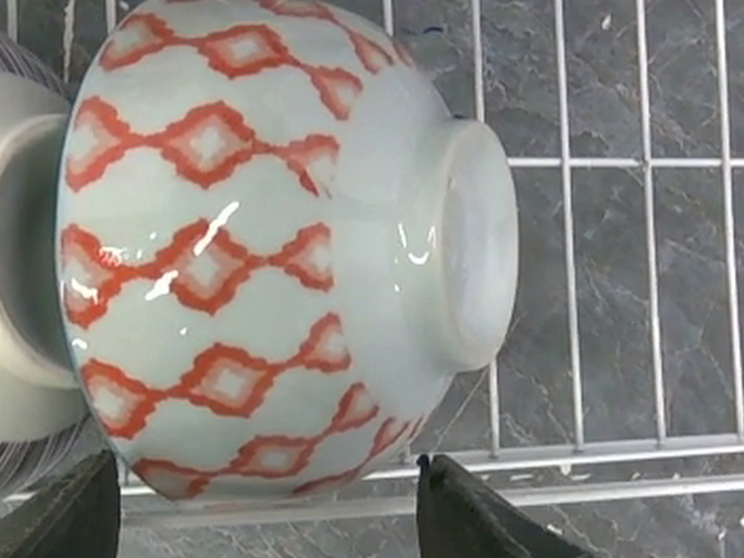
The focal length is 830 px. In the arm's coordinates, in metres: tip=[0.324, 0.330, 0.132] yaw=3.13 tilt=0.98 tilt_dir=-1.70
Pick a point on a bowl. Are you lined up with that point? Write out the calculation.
Bowl: at (288, 231)
Spot straight below the gripper: (263, 480)
Error right in the picture ~ 0.001 m
Error up in the picture ~ 0.041 m
Picture right, in the arm's axes = (cos(yaw), sin(yaw)) = (cos(3.13), sin(3.13)) = (-1.000, 0.012)
Picture up, in the arm's axes = (-sin(yaw), cos(yaw)) = (-0.012, -1.000)
Move = error right * picture right + error up * picture up = 0.001 * (-1.000, 0.012) + 0.041 * (-0.012, -1.000) = (-0.001, -0.041) m
Goal = tip + move = (0.324, 0.330) + (-0.001, -0.041) = (0.323, 0.289) m
Distance to move = sqrt((-0.001)**2 + (-0.041)**2) = 0.041 m
Lined up (within 0.02 m)? 0.041 >= 0.02, so no
